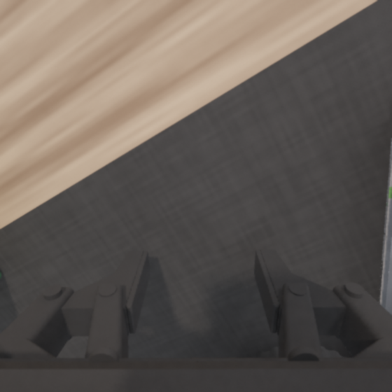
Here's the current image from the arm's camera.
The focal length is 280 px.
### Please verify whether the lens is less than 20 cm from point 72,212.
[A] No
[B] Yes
[B]

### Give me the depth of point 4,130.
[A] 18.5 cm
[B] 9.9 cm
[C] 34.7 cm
[B]

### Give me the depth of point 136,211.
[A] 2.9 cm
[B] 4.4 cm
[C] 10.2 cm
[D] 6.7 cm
[C]

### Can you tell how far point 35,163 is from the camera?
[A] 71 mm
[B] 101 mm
[B]

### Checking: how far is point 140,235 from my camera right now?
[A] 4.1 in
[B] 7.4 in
[A]

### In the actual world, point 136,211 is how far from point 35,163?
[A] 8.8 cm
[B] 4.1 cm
[B]

